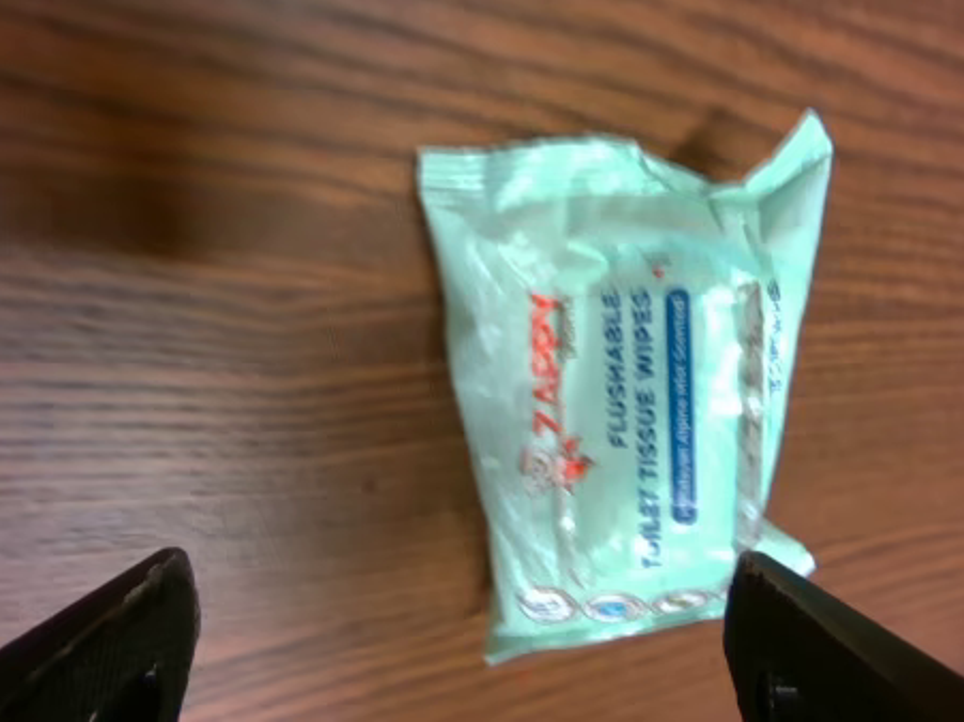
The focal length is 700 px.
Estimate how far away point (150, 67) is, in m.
0.12
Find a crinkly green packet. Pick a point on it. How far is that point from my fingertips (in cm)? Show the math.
Where the fingertips would meet: pixel (455, 588), depth ≈ 9.5 cm
Crinkly green packet: pixel (627, 265), depth ≈ 13.3 cm
Forward = object depth - fingertip depth = 13.3 - 9.5 = 3.8 cm
Right of the fingertips ≈ 3.3 cm
Down from the fingertips ≈ -4.8 cm
Straight-line distance = sqrt(forward^2 + right^2 + down^2) = sqrt(3.8^2 + 3.3^2 + (-4.8)^2) = 7.0 cm
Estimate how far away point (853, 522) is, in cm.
25.5
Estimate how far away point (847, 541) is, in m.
0.26
